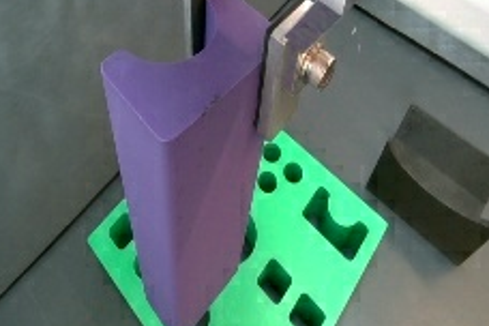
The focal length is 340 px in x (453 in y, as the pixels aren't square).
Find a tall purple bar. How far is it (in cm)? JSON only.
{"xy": [187, 140], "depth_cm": 11.6}
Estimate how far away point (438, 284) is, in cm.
37.7
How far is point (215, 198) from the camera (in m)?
0.162
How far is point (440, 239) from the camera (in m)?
0.384
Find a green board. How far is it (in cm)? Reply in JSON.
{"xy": [309, 243], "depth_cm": 35.1}
